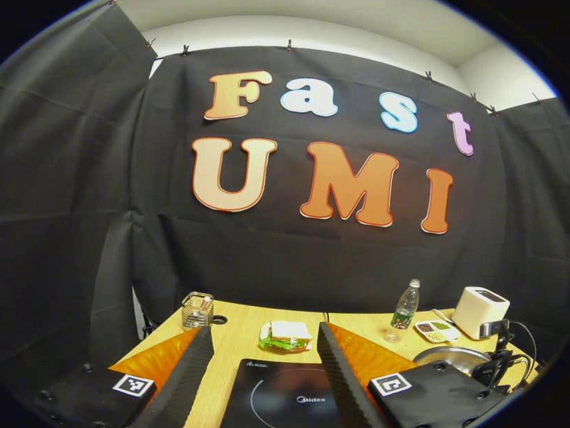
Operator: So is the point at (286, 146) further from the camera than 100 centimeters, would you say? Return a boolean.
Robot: False
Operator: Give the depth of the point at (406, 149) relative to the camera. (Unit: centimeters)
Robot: 79.1
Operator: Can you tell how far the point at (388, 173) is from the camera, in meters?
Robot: 0.789
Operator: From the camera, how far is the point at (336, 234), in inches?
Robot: 30.9
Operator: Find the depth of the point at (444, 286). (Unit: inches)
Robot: 31.6
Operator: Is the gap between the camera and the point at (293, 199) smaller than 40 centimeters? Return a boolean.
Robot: False
